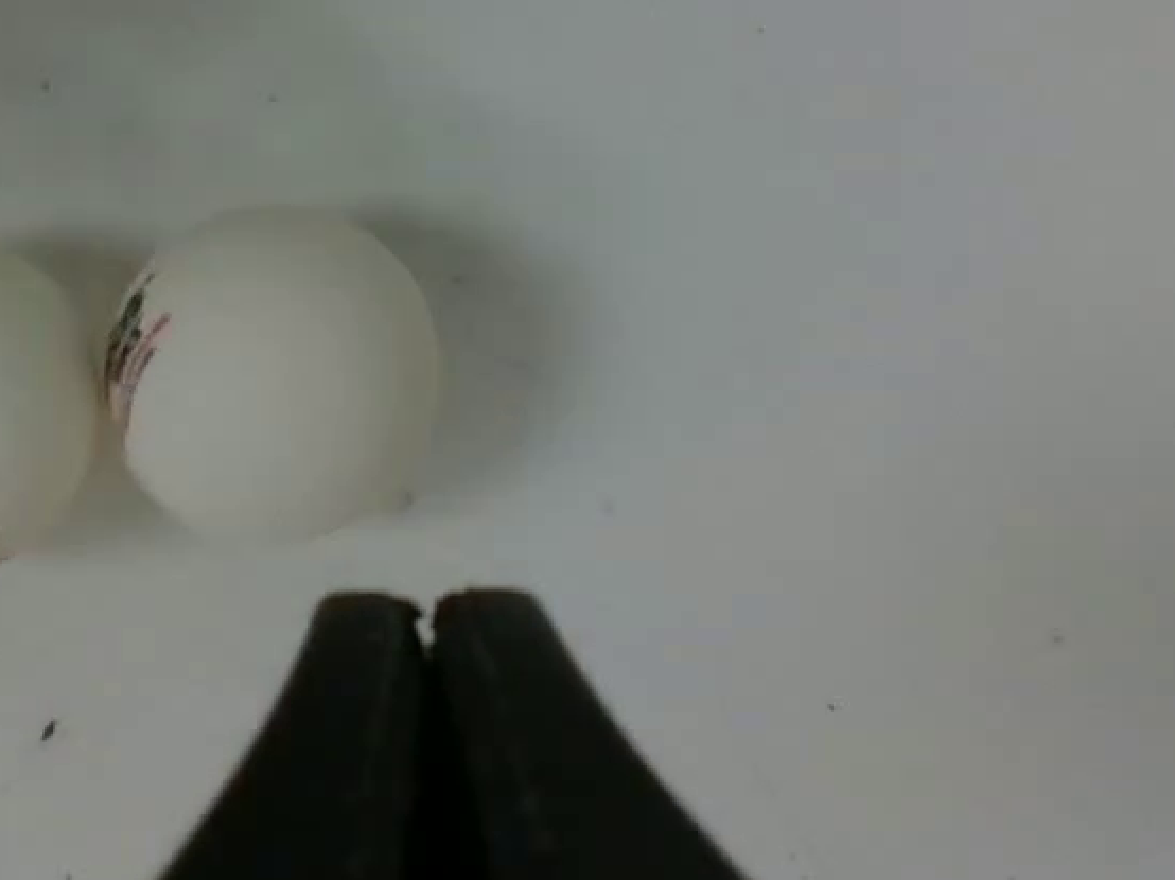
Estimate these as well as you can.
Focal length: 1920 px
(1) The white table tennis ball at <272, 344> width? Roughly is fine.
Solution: About 4 cm.
